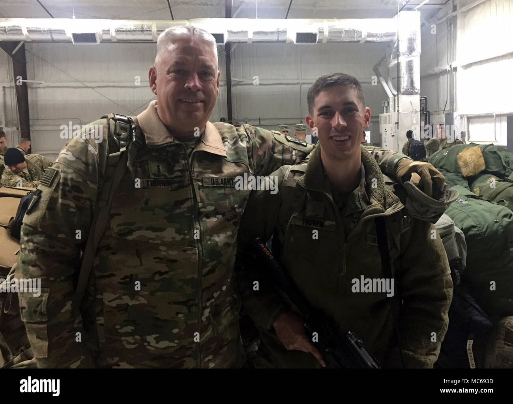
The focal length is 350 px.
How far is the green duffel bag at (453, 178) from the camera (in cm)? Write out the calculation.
Edges: (437, 168), (469, 189)
True span ~ 35.7 cm
Span in pixels = sqrt((469 - 437)**2 + (189 - 168)**2) = 38 px
Depth = focal length * true span / span in pixels = 350 * 35.7 / 38 = 328.8 cm
